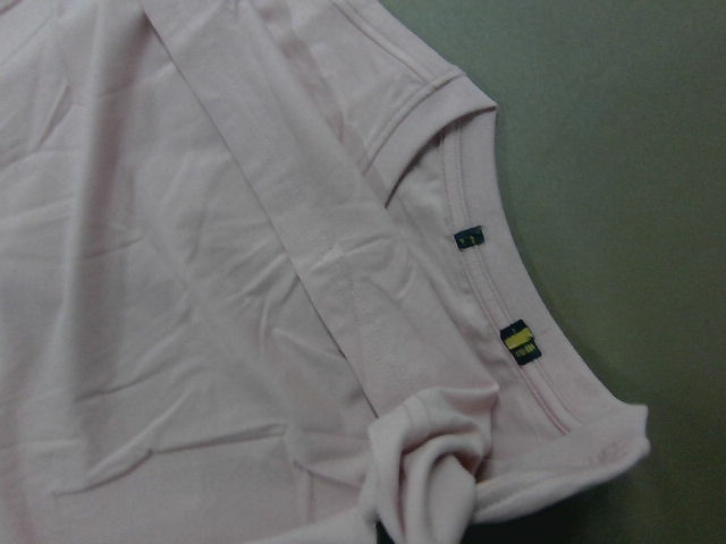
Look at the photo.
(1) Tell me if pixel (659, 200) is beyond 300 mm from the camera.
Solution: no
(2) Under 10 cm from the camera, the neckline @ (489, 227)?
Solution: no
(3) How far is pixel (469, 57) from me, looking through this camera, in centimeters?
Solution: 23.8
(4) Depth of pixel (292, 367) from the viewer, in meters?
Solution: 0.243
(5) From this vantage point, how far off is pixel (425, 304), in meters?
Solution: 0.233
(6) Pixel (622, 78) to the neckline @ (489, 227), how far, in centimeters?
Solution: 8.5
